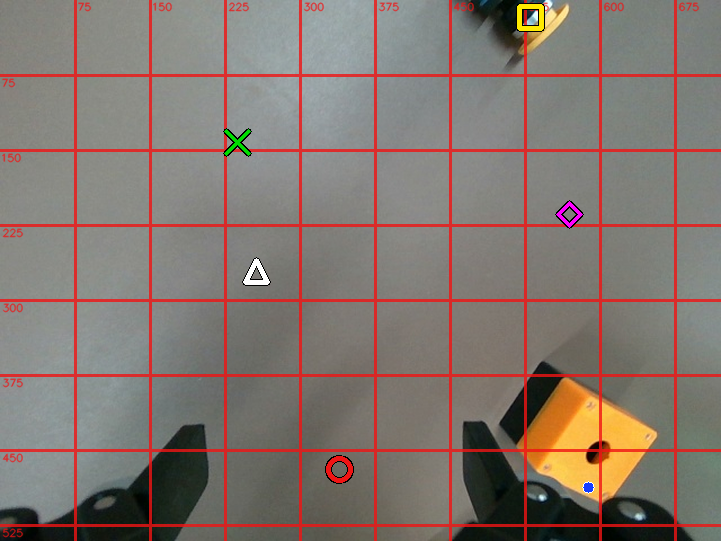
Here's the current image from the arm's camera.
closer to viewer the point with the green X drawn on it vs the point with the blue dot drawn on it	point with the green X drawn on it
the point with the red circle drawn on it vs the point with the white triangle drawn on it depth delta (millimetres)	52
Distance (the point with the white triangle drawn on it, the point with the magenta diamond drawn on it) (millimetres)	248
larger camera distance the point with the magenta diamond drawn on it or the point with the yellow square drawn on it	point with the magenta diamond drawn on it
